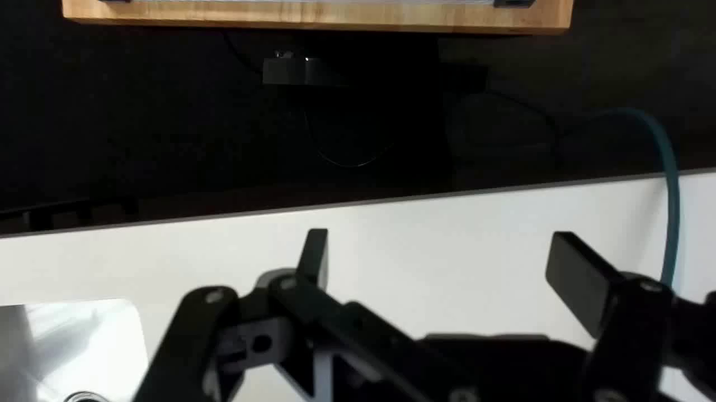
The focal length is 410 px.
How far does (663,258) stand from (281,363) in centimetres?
36.1

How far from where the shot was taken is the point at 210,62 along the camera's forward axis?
1.284 metres

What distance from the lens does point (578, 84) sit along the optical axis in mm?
1132

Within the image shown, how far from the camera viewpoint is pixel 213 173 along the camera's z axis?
134.0 cm

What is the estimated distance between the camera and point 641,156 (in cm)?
114.6

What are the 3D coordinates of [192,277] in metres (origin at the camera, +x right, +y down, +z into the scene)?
(-0.185, 0.083, 0.455)

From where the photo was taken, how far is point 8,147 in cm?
143.9

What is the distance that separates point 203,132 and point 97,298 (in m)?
0.935

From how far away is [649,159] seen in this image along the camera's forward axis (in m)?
1.146

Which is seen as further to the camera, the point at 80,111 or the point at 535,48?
the point at 80,111

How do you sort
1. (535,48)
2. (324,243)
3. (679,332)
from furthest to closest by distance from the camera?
(535,48) > (324,243) > (679,332)

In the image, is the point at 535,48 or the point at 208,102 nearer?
the point at 535,48

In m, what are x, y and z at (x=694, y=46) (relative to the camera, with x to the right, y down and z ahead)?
(0.880, -0.414, 1.082)

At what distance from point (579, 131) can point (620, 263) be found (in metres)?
0.899

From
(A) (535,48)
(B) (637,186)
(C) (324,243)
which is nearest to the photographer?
(C) (324,243)

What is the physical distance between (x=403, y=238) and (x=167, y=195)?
1.189 m

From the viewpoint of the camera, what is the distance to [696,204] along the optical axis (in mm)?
357

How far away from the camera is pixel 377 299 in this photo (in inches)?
16.66

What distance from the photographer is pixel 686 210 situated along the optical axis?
1.178ft

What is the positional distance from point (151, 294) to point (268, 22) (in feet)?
1.091

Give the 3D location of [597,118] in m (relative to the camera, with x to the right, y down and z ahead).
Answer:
(0.658, -0.234, 1.140)

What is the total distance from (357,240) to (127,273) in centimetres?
26.8

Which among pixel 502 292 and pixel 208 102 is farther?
pixel 208 102
